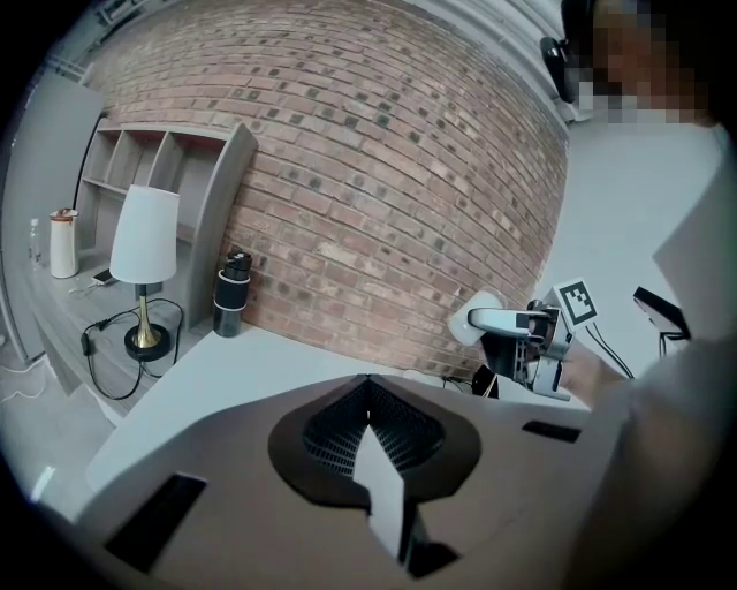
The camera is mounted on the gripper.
Depth of point column 415, row 247 from the viewer, in cm? -> 56.6 centimeters
Locate any cup and estimate the distance from the camera (cm). -> column 462, row 328, 22.3 centimeters
